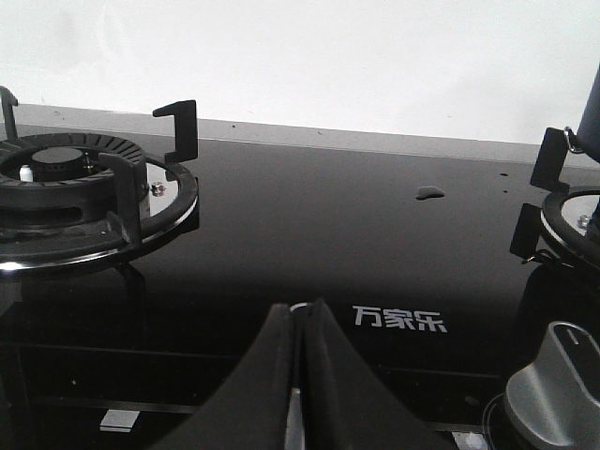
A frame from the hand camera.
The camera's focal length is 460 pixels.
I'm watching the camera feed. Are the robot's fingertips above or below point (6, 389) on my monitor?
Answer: above
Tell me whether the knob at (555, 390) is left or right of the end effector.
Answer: right
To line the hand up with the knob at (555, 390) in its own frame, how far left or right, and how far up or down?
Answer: right: 3.8 inches, down: 2.2 inches
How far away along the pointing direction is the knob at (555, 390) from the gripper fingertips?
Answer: 1.7 inches
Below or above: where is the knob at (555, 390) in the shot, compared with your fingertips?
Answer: below
